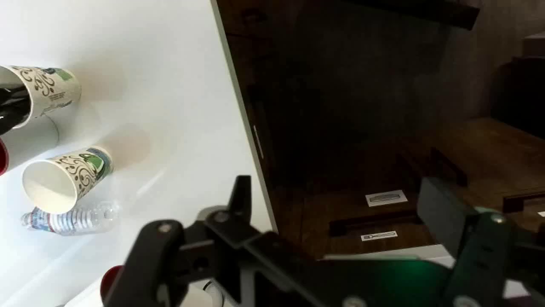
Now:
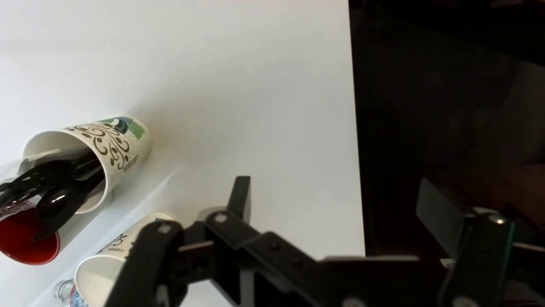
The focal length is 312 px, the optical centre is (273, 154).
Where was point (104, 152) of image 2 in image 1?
[29, 79]
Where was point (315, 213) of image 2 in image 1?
[209, 132]
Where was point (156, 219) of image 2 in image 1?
[91, 148]
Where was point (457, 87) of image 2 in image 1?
[396, 56]
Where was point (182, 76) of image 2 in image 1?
[94, 33]
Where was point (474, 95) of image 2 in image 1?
[412, 61]
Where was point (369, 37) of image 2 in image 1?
[312, 18]
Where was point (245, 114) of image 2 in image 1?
[144, 57]
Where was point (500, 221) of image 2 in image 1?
on the gripper
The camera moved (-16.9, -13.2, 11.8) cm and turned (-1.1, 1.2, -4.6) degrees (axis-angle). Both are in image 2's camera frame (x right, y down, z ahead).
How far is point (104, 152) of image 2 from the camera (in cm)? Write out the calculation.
Same point in image 1: (29, 79)
Lens distortion: small
Without the rotation = (29, 79) rotated by (1.1, -1.2, 4.6) degrees = (24, 51)
Shift in y = 51 − 152 = -101 px
Pixels from centre = 51 − 154 = -103 px
Depth = (focal length × move down − pixels from centre × move ahead) ÷ shift = (312 × (-13.2) − (-103) × 11.8) ÷ (-101) = (-4118.4 − (-1215.4)) ÷ (-101) = -2903 ÷ (-101) = 28.7 cm
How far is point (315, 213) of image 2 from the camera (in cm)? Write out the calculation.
Same point in image 1: (209, 132)
Lens distortion: small
Without the rotation = (209, 132) rotated by (1.1, -1.2, 4.6) degrees = (204, 121)
Shift in x = 204 − 315 = -111 px
Pixels from centre = 204 − 273 = -69 px
Depth = (focal length × move right − pixels from centre × move ahead) ÷ shift = (312 × (-16.9) − (-69) × 11.8) ÷ (-111) = (-5272.8 − (-814.2)) ÷ (-111) = -4458.6 ÷ (-111) = 40.2 cm
